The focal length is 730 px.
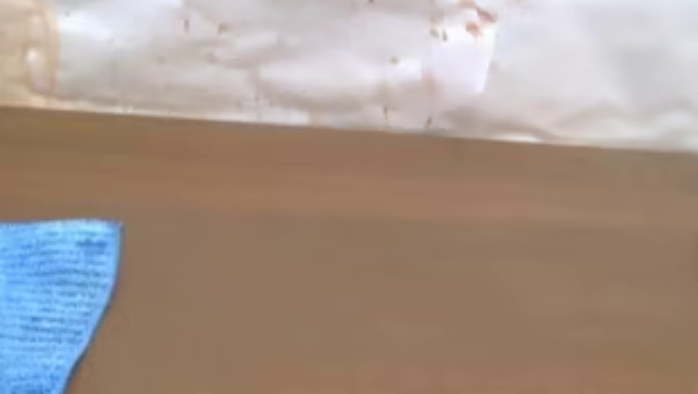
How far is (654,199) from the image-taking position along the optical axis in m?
0.607

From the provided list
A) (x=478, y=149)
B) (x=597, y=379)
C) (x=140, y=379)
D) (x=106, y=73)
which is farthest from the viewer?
(x=478, y=149)

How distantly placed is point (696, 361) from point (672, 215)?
0.615ft

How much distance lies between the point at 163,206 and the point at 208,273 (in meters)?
0.080

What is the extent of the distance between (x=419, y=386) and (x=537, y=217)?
8.76 inches

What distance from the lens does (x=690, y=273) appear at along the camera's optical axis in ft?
1.678

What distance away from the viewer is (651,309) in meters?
0.466

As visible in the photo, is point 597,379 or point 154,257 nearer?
point 597,379

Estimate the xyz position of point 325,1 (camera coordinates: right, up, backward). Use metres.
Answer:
(-0.020, 0.157, -0.589)

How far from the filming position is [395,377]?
370 mm

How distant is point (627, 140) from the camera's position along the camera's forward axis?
70.3 cm

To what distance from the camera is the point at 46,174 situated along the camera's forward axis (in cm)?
48.7

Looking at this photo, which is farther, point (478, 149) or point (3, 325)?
point (478, 149)

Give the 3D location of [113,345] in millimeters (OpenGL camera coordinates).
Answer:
(-117, -74, -354)

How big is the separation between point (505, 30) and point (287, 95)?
0.192m

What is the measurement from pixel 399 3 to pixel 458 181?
153 millimetres

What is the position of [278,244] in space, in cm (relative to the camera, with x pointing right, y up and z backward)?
(-4.5, -3.0, -45.8)

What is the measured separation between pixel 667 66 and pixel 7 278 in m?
0.576

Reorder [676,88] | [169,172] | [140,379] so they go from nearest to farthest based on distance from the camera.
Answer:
[140,379] < [169,172] < [676,88]

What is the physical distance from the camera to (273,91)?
61.4 cm

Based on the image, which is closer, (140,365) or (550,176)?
(140,365)

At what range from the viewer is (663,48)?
66.7 cm

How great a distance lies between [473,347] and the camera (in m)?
0.402
